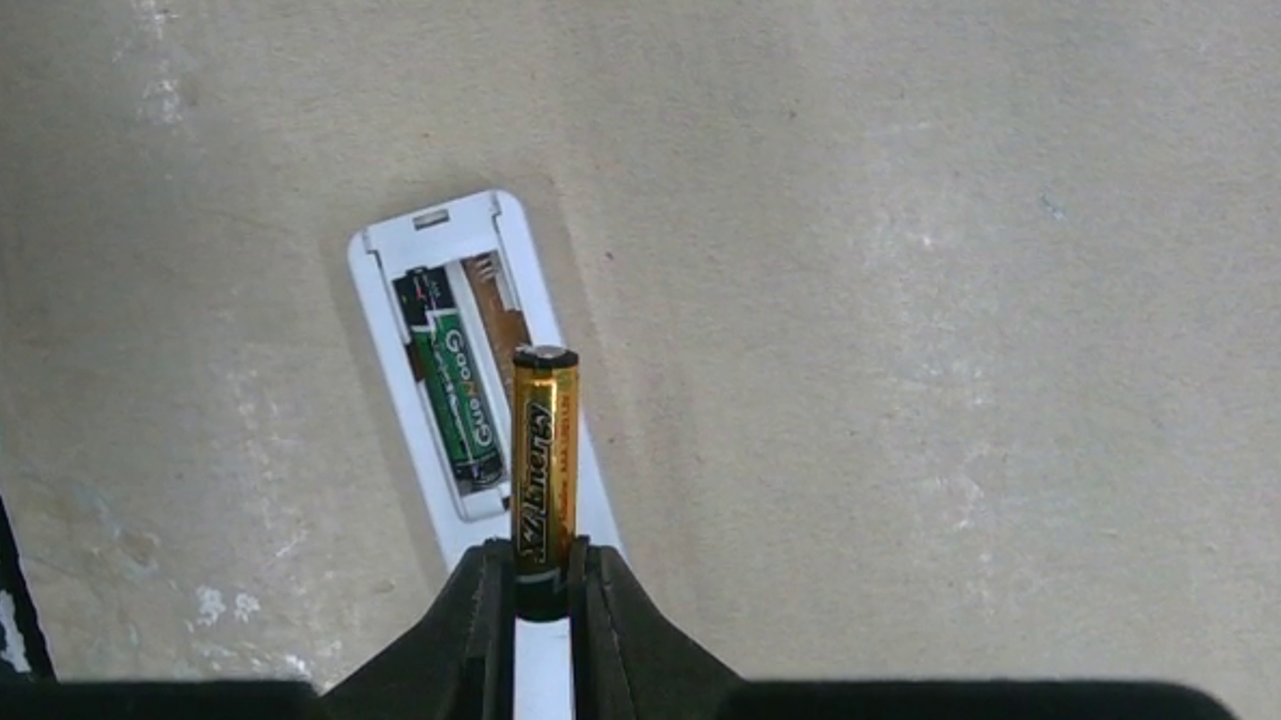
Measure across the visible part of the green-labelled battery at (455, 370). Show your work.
Actual span ≈ 4.5 cm
Edges: (424, 270), (490, 484)
Apparent span = √((490 - 424)² + (484 - 270)²) = 224 px
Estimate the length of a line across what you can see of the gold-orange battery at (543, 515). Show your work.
Actual span ≈ 4.0 cm
Edges: (543, 345), (543, 619)
Apparent span = 619 - 345 = 274 px
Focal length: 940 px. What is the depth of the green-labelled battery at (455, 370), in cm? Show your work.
Distance from the camera = focal length · actual span / apparent span = 940 · 4.5 / 224 = 18.9 cm
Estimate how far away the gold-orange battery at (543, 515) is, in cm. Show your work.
Distance from the camera = focal length · actual span / apparent span = 940 · 4.0 / 274 = 13.7 cm
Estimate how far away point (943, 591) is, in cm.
21.4
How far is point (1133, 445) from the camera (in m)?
0.21
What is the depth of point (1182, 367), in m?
0.21
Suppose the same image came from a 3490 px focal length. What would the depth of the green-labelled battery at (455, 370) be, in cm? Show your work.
Distance from the camera = focal length · actual span / apparent span = 3490 · 4.5 / 224 = 70.1 cm
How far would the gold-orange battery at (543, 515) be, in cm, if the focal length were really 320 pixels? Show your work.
Distance from the camera = focal length · actual span / apparent span = 320 · 4.0 / 274 = 4.7 cm
